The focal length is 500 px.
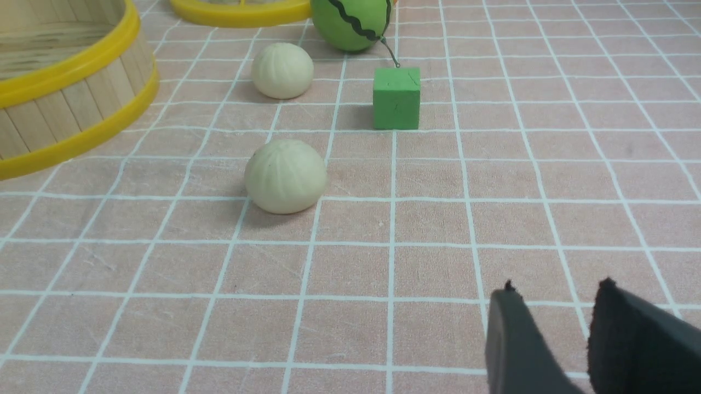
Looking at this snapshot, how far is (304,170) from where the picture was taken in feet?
1.032

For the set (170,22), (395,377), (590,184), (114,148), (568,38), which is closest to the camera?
(395,377)

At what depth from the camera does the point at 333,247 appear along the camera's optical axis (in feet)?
1.011

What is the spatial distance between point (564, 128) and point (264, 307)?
26.6cm

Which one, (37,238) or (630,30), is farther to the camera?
(630,30)

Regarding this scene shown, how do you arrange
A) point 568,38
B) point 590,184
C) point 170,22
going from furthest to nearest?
point 170,22 → point 568,38 → point 590,184

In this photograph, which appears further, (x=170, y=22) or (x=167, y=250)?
(x=170, y=22)

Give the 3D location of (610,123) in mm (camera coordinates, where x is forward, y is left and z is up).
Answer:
(388, -194, 64)

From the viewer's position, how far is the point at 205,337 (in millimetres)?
265

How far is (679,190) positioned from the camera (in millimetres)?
330

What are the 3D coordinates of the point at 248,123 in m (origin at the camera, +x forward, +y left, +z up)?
(0.416, 0.094, 0.069)

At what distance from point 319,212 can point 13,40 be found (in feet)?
1.294

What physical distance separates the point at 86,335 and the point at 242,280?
0.086m

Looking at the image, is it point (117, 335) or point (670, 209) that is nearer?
point (117, 335)

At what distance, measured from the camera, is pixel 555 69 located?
45.6 cm

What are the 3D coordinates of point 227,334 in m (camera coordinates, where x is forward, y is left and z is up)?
(0.266, 0.071, -0.068)

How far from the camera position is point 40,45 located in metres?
0.483

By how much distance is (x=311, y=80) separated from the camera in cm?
44.9

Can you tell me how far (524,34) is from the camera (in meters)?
0.513

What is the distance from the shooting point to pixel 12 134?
1.173 ft

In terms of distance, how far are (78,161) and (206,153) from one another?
0.099 metres

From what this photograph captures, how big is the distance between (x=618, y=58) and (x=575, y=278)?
282mm

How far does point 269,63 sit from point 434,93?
144 millimetres
